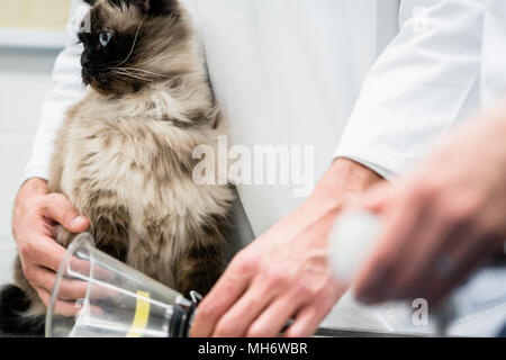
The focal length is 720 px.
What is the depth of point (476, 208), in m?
0.403
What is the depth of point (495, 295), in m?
0.838
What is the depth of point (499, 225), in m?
0.403
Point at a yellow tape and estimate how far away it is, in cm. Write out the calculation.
Position in the image: (139, 315)
Opposite edges: (135, 336), (145, 293)
Span in the image = √((145 - 135)² + (336 - 293)²) = 44 px
Actual span ≈ 4.2 cm
Distance = focal length × actual span / span in the image = 720 × 4.2 / 44 = 68.7 cm
